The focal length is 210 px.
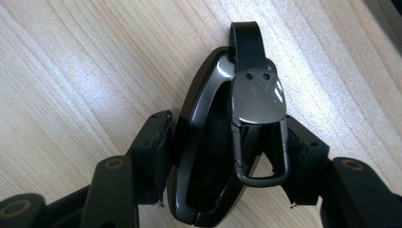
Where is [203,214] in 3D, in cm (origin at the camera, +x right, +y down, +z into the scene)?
(0.1, 4.2, 8.6)

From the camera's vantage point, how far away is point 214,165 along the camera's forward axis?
0.276 ft

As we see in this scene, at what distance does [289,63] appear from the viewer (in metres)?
0.10

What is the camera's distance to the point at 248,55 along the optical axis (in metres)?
0.07

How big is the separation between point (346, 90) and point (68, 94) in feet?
0.47

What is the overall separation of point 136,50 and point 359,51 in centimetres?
10.9

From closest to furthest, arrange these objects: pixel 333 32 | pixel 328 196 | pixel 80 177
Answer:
pixel 328 196
pixel 333 32
pixel 80 177

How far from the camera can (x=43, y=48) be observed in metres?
0.10

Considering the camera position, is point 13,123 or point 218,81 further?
point 13,123

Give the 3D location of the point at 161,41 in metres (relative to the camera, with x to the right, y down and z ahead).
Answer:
(-0.019, -0.036, 0.101)

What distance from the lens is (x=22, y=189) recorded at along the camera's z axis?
0.12 meters

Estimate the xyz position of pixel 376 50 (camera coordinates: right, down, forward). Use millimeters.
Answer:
(84, -30, 98)

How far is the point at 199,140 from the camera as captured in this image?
81 mm

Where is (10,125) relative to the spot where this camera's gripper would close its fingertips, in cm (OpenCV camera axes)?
(-11.5, 0.0, 0.1)

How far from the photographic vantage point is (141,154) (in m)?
0.07

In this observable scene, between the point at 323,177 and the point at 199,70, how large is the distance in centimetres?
5.9

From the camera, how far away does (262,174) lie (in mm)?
112

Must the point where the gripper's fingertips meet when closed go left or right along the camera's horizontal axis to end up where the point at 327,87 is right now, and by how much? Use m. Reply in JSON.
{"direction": "right", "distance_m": 0.054}

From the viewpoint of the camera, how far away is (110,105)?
4.28 inches

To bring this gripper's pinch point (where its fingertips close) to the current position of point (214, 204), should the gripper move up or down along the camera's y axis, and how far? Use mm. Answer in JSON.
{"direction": "down", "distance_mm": 31}

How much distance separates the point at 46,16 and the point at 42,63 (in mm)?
24

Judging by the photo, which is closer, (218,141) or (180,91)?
(218,141)

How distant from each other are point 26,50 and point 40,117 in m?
0.04

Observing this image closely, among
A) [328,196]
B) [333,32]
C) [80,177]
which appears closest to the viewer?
[328,196]

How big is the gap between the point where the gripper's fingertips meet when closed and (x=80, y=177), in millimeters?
83

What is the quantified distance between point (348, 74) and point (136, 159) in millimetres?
105
